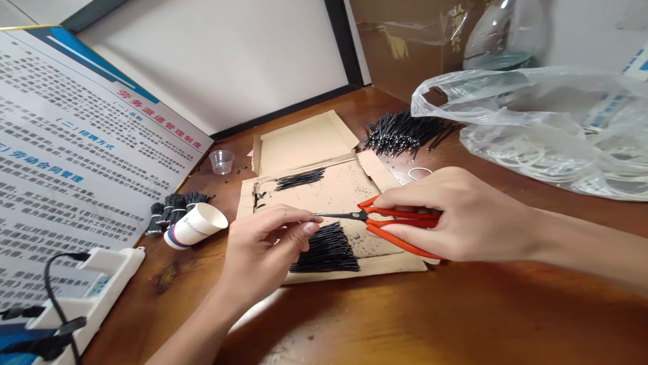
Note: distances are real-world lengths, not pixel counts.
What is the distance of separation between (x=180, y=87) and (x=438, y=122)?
65.5 centimetres

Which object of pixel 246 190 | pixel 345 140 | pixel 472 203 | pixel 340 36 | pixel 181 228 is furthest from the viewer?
pixel 340 36

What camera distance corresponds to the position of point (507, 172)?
31.9 cm

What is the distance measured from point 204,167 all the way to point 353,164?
41.8 centimetres

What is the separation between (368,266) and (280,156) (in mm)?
319

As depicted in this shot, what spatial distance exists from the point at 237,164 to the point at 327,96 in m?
0.400

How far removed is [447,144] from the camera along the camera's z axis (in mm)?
373

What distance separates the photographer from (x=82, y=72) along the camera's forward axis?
1.094 feet

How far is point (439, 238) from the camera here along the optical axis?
0.166 metres

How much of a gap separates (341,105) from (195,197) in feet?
1.797

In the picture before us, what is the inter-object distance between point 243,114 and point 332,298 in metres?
0.647

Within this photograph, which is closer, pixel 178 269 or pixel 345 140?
pixel 178 269

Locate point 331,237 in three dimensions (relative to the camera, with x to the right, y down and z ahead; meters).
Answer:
(0.006, 0.090, 0.281)

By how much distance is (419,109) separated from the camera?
0.293 meters

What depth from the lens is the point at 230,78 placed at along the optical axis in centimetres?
52.8

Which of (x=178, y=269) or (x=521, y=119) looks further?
(x=178, y=269)

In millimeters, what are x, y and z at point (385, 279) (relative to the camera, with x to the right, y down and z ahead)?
(60, 132, 250)

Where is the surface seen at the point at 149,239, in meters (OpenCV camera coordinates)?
(-0.364, 0.160, 0.390)

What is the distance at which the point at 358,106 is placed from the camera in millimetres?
669

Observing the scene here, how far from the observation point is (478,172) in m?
0.326

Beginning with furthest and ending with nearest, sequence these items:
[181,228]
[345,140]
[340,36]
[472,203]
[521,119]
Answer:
[340,36] > [345,140] > [181,228] > [521,119] > [472,203]

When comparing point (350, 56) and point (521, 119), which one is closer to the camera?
point (521, 119)

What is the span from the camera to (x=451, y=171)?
0.566 ft
